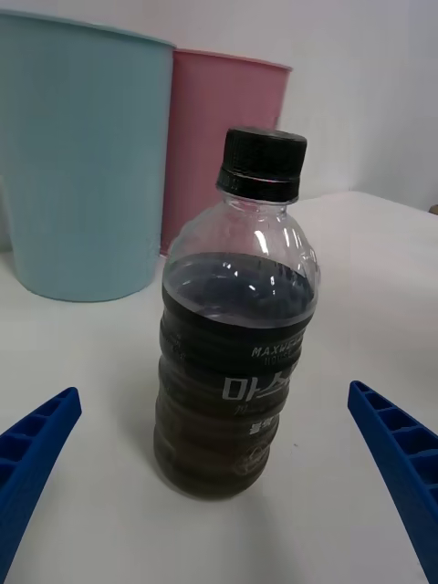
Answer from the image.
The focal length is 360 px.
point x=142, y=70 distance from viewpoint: 10.6in
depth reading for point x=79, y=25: 9.1in
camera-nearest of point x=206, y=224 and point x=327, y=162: Point x=206, y=224
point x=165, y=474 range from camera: 7.9in
